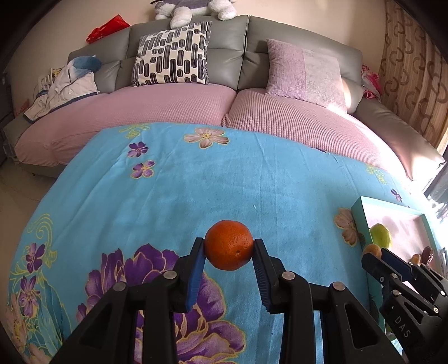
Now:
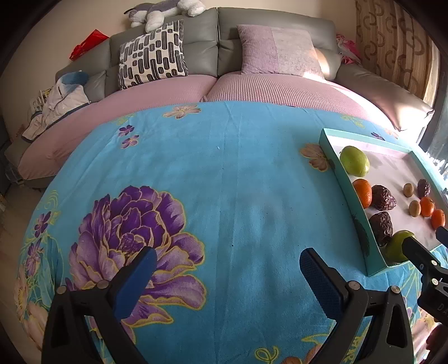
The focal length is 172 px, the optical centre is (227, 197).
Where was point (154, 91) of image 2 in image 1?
[170, 97]
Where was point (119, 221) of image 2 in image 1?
hidden
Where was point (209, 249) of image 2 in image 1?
[250, 338]
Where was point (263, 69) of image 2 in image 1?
[289, 93]
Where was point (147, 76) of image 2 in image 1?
[164, 76]
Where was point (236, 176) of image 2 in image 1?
[276, 252]
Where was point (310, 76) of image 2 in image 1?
[334, 108]
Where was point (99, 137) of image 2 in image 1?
[103, 150]
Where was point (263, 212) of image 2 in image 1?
hidden
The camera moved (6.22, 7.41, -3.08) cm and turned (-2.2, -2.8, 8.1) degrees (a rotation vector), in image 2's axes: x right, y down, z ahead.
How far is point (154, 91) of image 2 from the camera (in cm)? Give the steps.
In image 1: (170, 97)
Lens distortion: too large to triangulate
Depth ~ 52.5 cm
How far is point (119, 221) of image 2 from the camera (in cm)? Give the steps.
In image 1: hidden, so can't triangulate
Depth ~ 17.3 cm
